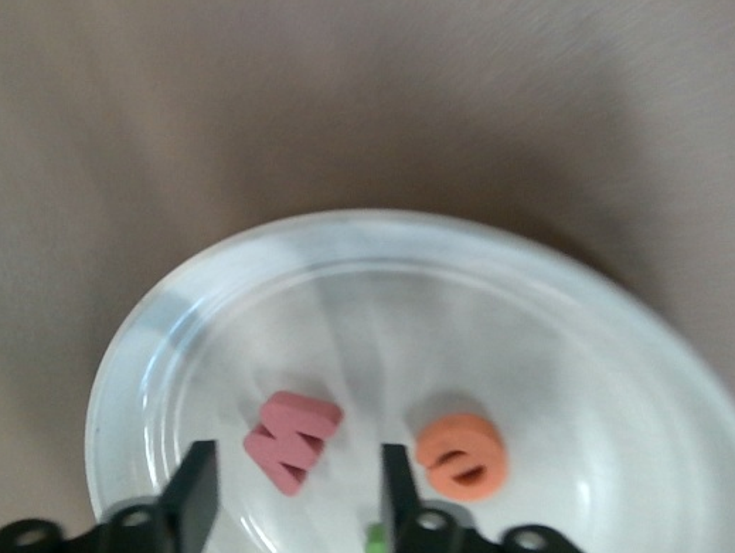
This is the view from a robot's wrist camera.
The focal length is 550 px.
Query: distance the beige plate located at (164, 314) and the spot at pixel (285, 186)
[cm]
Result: 5.2 cm
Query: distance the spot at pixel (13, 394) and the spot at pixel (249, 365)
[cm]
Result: 11.0 cm
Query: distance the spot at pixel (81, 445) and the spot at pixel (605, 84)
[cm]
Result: 21.8 cm
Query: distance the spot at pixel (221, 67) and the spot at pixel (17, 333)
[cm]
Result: 13.0 cm
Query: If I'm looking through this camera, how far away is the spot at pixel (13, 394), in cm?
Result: 20.9 cm
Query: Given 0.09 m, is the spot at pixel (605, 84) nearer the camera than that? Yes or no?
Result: no
